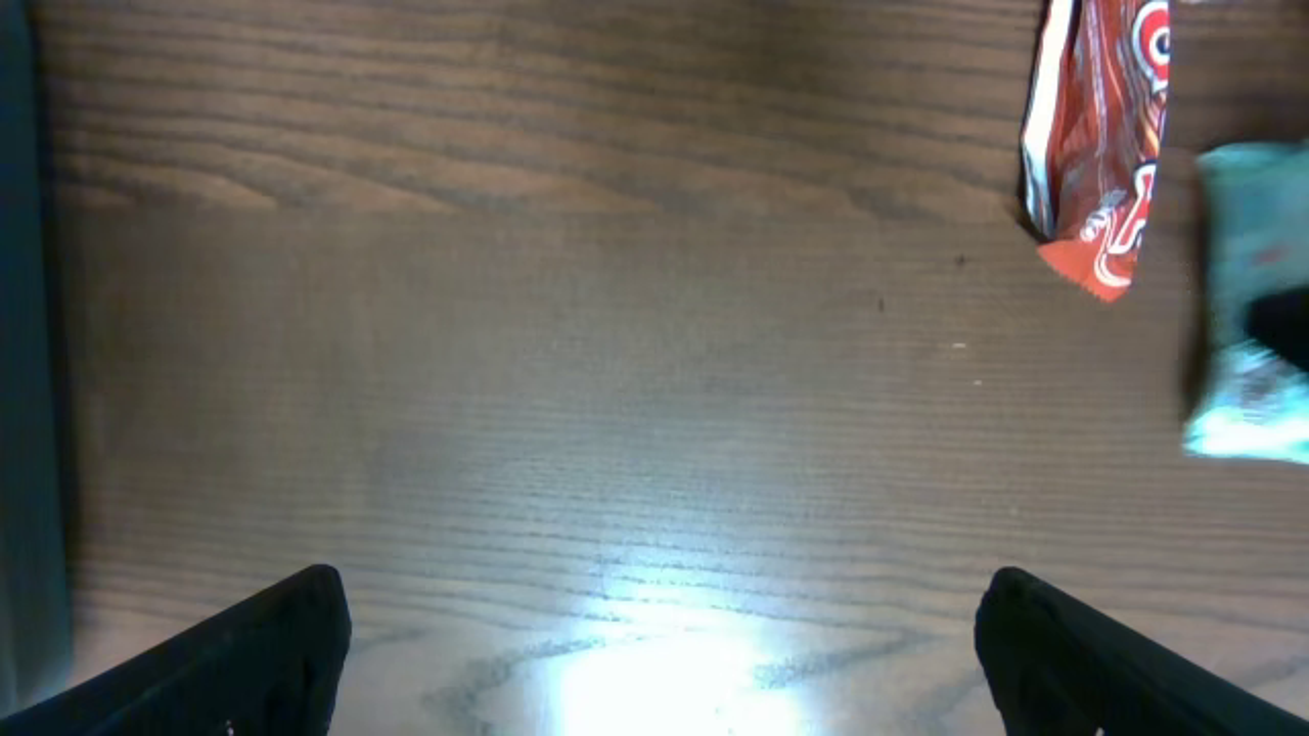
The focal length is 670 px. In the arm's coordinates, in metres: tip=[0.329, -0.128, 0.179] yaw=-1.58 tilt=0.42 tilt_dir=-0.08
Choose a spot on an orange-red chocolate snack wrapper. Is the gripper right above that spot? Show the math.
Orange-red chocolate snack wrapper: pixel (1093, 131)
Going straight down, the gripper lands at: (643, 433)
Offset right in the image ≈ 0.185 m
Offset up in the image ≈ 0.128 m
Image right, in the arm's axes = (cos(yaw), sin(yaw)) = (cos(-1.58), sin(-1.58)) = (-0.009, -1.000)
Image up, in the arm's axes = (-sin(yaw), cos(yaw)) = (1.000, -0.009)
Move = offset right × image right + offset up × image up = 0.185 × (-0.009, -1.000) + 0.128 × (1.000, -0.009) = (0.126, -0.186) m
Goal = tip + move = (0.329, -0.128) + (0.126, -0.186) = (0.455, -0.314) m
Length of the move = √(0.126² + (-0.186)²) = 0.225 m
Lined up (within 0.02 m)? 0.225 ≥ 0.02, so no
